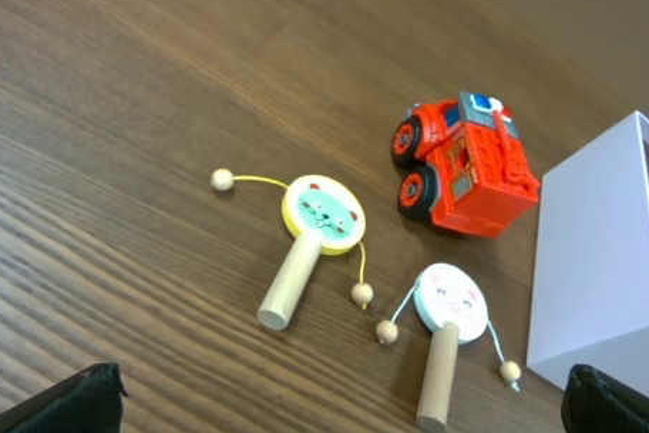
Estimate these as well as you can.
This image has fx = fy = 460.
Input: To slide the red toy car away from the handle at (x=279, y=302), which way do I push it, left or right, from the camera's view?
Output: right
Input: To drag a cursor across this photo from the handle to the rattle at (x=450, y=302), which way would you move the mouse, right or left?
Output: right
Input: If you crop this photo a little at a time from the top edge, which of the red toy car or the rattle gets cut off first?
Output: the red toy car
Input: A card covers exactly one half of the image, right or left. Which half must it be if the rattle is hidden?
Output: right
